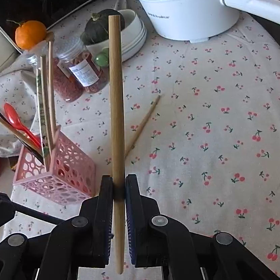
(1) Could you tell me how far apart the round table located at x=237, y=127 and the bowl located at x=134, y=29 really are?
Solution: ~29.5cm
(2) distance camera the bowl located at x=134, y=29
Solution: ~40.2cm
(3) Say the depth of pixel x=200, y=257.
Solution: ~6.7cm
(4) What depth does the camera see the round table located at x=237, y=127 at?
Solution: ~27.2cm
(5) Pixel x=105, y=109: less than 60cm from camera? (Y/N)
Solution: Y
